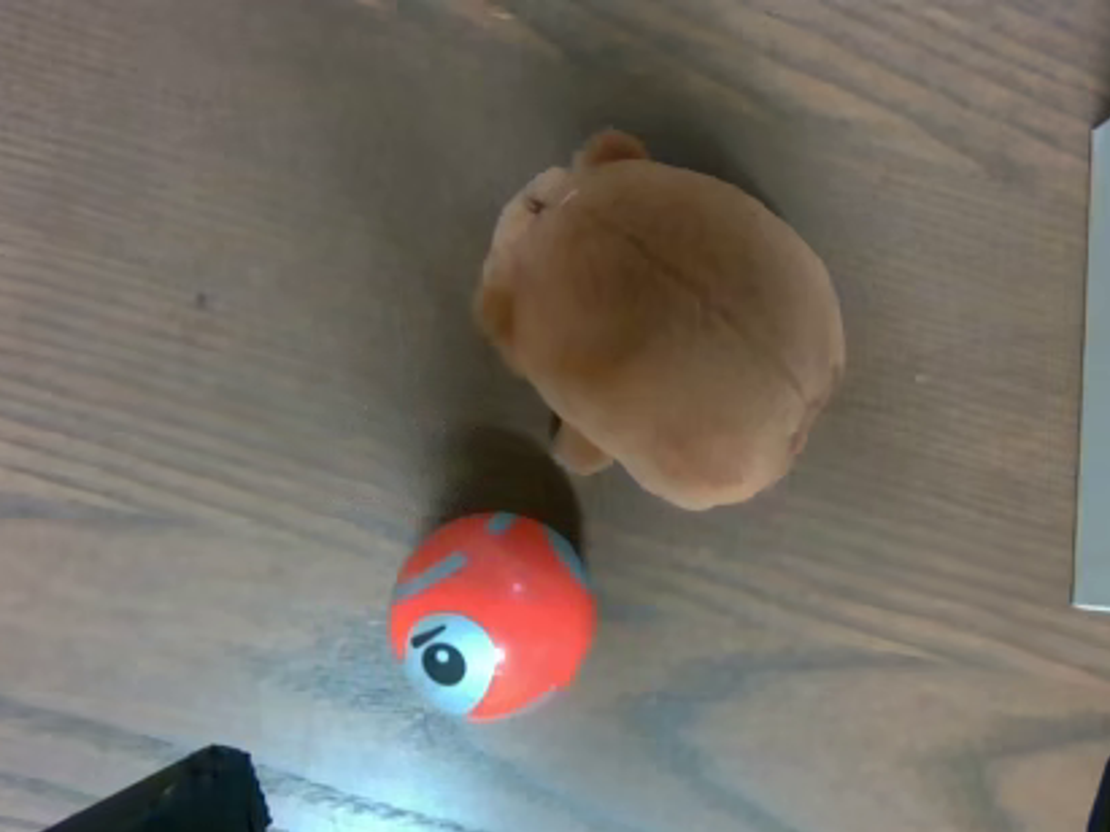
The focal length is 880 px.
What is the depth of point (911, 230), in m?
0.323
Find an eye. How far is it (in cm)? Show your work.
Pixel: (449, 660)
Opposite edges: (408, 641), (490, 682)
Size in the image = sqrt((490 - 408)**2 + (682 - 641)**2) = 92 px
Real size ~ 2.4 cm
Distance from the camera = focal length * real size / size in the image = 880 * 2.4 / 92 = 23.0 cm
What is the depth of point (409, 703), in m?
0.279
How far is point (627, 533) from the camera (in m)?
0.295
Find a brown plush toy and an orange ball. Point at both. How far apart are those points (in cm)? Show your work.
Brown plush toy: pixel (660, 312), depth ~ 22.3 cm
Orange ball: pixel (490, 619), depth ~ 22.7 cm
Offset across the image ~ 9.0 cm
Depth offset = 22.7 - 22.3 = 0.4 cm
Straight-line distance = sqrt(offset across the image**2 + depth offset**2) = sqrt(9.0**2 + 0.4**2) = 9.0 cm
